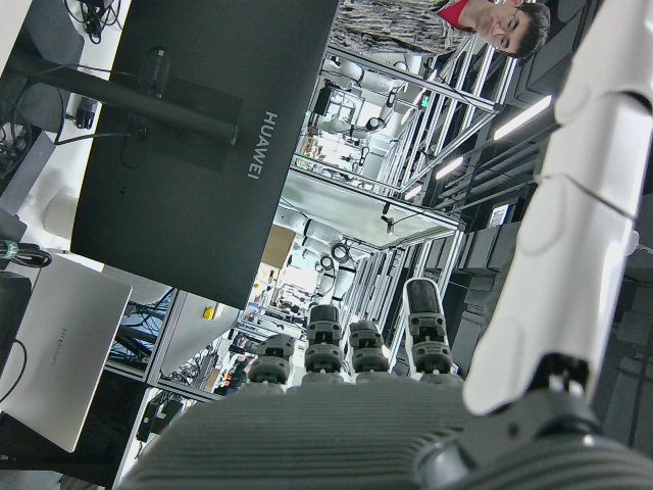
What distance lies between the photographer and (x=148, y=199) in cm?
76.5

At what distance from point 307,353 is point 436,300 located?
6.4 cm

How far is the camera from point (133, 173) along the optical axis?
0.762 metres

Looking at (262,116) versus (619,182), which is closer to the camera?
(619,182)

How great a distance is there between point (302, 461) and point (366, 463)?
1.2cm

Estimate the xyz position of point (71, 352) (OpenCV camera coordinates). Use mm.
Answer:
(-471, 192, 868)

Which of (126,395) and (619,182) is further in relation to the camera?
(126,395)

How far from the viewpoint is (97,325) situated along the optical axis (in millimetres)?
857

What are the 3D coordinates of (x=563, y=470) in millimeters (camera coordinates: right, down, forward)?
(36, 34, 72)

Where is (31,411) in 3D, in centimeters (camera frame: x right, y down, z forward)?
(-55.4, 30.5, 87.9)

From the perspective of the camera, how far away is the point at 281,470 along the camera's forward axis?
0.085 m

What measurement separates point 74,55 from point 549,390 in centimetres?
88.1

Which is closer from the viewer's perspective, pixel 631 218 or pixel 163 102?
pixel 631 218

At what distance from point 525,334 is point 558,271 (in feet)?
0.041

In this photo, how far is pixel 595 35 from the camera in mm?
96

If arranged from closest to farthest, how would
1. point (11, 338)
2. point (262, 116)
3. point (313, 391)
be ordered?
1. point (313, 391)
2. point (262, 116)
3. point (11, 338)

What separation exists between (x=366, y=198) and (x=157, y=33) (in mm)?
1740

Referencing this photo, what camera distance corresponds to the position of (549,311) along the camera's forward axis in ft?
0.270

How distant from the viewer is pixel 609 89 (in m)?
0.089

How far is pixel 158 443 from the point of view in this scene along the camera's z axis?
0.093 metres

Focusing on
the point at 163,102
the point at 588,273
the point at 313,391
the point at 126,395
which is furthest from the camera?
the point at 126,395

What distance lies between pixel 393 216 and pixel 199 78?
5.735ft

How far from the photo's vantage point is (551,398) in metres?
0.078
